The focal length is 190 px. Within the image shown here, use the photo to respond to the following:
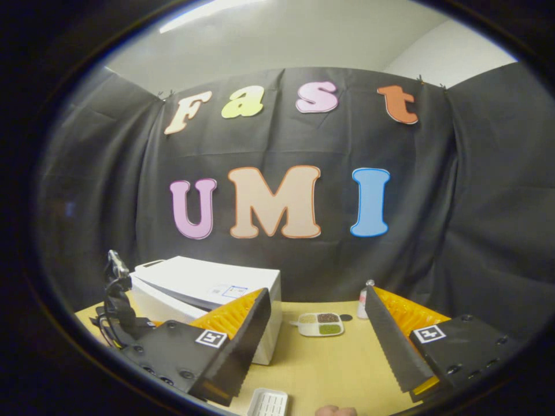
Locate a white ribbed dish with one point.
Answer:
(268,402)

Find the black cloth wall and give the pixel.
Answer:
[483,219]

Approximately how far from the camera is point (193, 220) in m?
0.779

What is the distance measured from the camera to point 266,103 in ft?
2.305

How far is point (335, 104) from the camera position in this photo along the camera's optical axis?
647mm

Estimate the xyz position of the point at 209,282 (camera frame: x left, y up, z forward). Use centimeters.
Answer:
(19.5, -22.3, 43.8)

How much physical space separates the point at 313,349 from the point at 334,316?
7.80 inches

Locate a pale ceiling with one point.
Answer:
(303,41)

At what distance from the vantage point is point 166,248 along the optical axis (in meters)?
0.815

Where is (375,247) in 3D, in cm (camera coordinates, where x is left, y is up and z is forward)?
(-38.7, -18.0, 64.5)

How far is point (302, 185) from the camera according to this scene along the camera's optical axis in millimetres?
676

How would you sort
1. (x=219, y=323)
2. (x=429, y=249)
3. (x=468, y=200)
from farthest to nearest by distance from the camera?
(x=429, y=249), (x=468, y=200), (x=219, y=323)

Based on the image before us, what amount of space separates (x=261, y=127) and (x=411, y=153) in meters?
0.653

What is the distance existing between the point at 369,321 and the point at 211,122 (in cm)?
117.4

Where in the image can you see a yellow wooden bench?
[325, 364]

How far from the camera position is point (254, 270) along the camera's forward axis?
55.0cm

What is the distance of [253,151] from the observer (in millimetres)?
712

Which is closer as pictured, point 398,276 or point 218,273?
point 218,273

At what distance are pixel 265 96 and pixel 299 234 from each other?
2.345ft

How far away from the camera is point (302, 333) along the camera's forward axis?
0.468 meters

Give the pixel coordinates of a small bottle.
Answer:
(362, 300)

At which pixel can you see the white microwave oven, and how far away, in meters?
(204, 289), 0.396 meters

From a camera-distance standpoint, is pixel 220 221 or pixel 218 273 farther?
pixel 220 221
